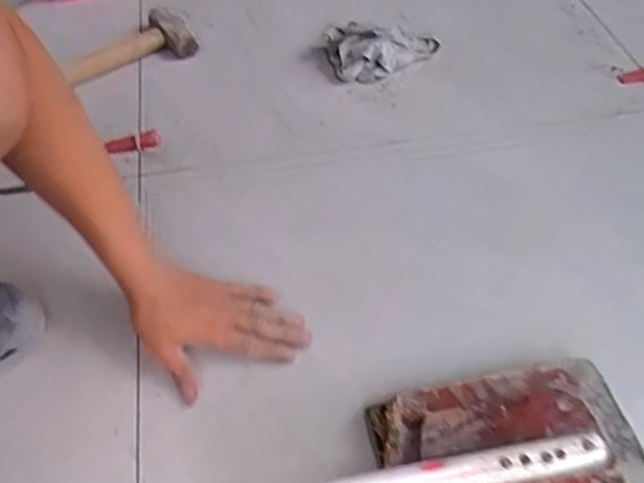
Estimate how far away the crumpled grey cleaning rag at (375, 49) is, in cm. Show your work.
Edges: (324, 39), (439, 49)
Physical span ≈ 16.8 cm
Apparent span = √((439 - 324)² + (49 - 39)²) = 115 px
Focal length ≈ 570 px
Distance = focal length × physical span / apparent span = 570 × 16.8 / 115 = 83.3 cm
